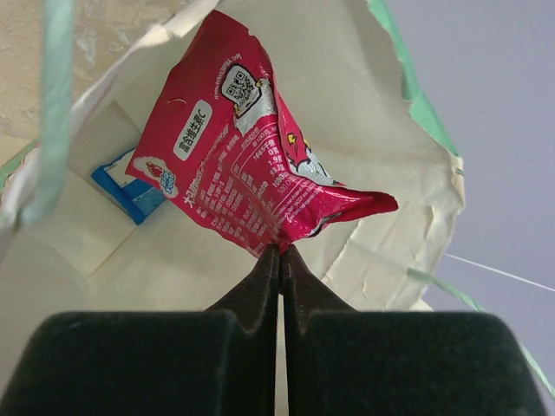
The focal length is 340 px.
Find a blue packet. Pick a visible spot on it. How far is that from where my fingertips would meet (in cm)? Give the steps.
Where the fingertips would meet: pixel (280, 248), depth ≈ 15.0 cm
Blue packet: pixel (137, 197), depth ≈ 31.8 cm
Forward = object depth - fingertip depth = 31.8 - 15.0 = 16.8 cm
Right of the fingertips ≈ -13.6 cm
Down from the fingertips ≈ -3.0 cm
Straight-line distance = √(forward² + right² + down²) = √(16.8² + (-13.6)² + (-3.0)²) = 21.8 cm
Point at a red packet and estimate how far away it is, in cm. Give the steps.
Pixel: (224, 149)
Edge pixels: (164, 84), (354, 219)
Span in the image = √((354 - 164)² + (219 - 84)²) = 233 px
Physical span ≈ 9.5 cm
Distance = focal length × physical span / span in the image = 340 × 9.5 / 233 = 13.9 cm
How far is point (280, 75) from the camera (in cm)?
22.7
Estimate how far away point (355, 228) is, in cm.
20.9
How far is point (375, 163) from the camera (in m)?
0.23
